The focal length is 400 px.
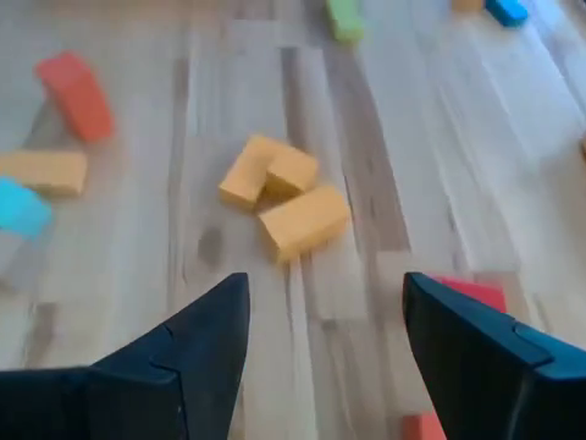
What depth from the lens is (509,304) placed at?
296 mm

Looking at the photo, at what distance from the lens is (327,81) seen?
38.7cm

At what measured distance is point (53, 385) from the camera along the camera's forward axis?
0.036 meters

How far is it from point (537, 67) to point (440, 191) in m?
0.226

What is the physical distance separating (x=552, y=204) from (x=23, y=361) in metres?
0.418

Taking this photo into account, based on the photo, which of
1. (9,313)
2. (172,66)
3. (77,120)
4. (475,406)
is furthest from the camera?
(172,66)

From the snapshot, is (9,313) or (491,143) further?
(491,143)

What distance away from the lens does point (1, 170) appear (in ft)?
0.925

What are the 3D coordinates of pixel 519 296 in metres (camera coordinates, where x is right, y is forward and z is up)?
(0.173, 0.300, -0.058)

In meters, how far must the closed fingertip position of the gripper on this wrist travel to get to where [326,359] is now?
0.171

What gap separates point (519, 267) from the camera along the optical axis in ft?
1.025

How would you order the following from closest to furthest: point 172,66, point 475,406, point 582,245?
point 475,406, point 582,245, point 172,66

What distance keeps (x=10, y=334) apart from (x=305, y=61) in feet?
1.093

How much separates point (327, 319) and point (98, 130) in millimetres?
232

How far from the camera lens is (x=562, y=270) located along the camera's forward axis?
315 millimetres

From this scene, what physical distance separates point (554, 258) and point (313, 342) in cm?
21.3

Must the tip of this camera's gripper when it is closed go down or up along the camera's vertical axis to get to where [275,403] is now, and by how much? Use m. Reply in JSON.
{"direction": "down", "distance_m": 0.095}

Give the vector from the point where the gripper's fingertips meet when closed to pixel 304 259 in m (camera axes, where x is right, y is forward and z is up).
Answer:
(-0.002, 0.186, -0.010)

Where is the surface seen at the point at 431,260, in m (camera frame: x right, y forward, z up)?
(0.107, 0.306, -0.032)

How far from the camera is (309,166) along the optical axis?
298 millimetres

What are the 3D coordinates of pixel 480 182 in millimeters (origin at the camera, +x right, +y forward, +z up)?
(165, 349, 33)

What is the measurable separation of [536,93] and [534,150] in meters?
0.083

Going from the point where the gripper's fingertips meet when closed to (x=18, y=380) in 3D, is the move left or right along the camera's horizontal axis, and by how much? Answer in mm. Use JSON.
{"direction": "left", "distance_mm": 36}

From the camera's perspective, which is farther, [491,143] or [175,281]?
[491,143]

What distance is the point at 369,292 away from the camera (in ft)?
0.945

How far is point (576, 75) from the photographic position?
437 millimetres

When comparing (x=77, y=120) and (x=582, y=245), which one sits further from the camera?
(x=582, y=245)
